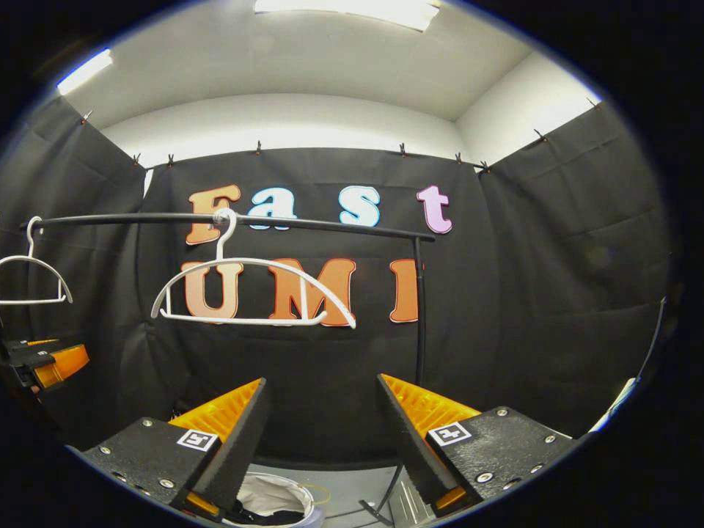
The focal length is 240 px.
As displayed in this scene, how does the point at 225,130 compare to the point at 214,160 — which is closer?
the point at 214,160

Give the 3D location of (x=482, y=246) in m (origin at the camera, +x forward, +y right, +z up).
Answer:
(1.105, 0.701, 0.105)

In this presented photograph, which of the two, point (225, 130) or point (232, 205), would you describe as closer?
point (232, 205)

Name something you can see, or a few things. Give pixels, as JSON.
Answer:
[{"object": "dark cable", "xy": [384, 499]}, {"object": "hamper", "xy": [274, 495]}]

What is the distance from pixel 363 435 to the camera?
86.6cm

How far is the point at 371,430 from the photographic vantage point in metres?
0.877

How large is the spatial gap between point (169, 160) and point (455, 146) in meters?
2.374

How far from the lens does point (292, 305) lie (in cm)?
95.1

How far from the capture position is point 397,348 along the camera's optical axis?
96.4 centimetres

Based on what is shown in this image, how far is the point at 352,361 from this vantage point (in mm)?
933

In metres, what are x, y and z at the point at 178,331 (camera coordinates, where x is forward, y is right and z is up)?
(0.879, -0.845, -0.385)

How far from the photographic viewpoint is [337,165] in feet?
3.635

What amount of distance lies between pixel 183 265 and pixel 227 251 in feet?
0.822

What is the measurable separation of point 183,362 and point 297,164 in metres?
1.315

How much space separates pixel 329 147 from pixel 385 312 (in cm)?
99.8

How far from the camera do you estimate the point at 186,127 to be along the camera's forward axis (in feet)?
4.013

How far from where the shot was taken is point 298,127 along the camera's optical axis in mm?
1645

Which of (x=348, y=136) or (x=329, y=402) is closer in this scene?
(x=329, y=402)
